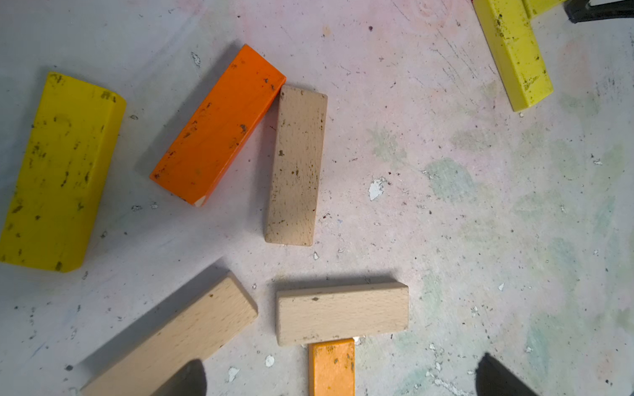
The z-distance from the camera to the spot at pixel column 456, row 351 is 213 mm.
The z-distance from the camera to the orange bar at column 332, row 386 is 181 mm.
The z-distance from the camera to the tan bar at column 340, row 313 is 180 mm.
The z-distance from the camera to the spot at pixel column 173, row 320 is 161 mm.
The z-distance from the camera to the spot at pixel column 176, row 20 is 171 mm.
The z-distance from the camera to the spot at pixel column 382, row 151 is 197 mm.
